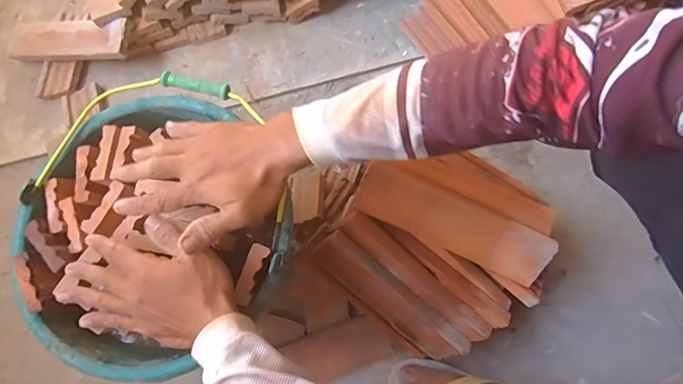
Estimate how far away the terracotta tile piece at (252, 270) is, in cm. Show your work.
Opposite edges: (262, 245), (238, 305)
True size ≈ 6.7 cm
Apparent size = √((262 - 238)² + (305 - 245)²) = 65 px
Focal length ≈ 430 px
Distance from the camera = focal length × true size / apparent size = 430 × 6.7 / 65 = 44.3 cm
